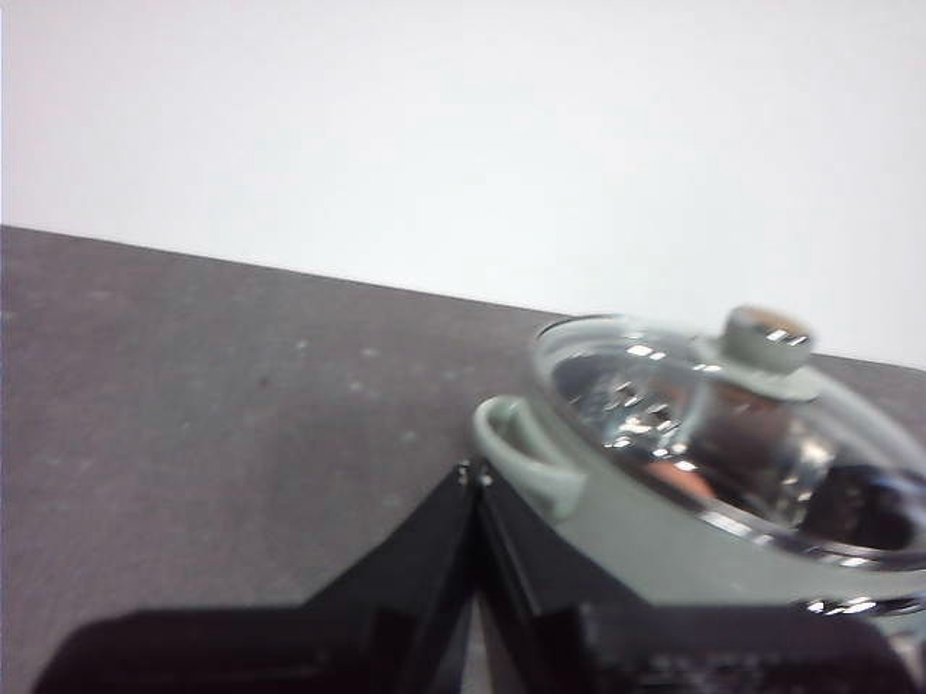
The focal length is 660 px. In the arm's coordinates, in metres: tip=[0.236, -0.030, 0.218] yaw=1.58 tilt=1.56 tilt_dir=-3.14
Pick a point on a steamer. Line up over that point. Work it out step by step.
Steamer: pixel (651, 537)
Going straight down, the gripper lands: below the image
Offset right in the image ≈ 0.102 m
Offset up in the image ≈ 0.124 m
Image right, in the arm's axes = (cos(yaw), sin(yaw)) = (cos(1.58), sin(1.58)) = (-0.009, 1.000)
Image up, in the arm's axes = (-sin(yaw), cos(yaw)) = (-1.000, -0.009)
Move = offset right * image right + offset up * image up = 0.102 * (-0.009, 1.000) + 0.124 * (-1.000, -0.009) = (-0.125, 0.101) m
Target = tip + move = (0.236, -0.030) + (-0.125, 0.101) = (0.111, 0.071) m
Length of the move = sqrt((-0.125)^2 + 0.101^2) = 0.161 m
Already lined up (within 0.02 m)? 0.161 >= 0.02, so no
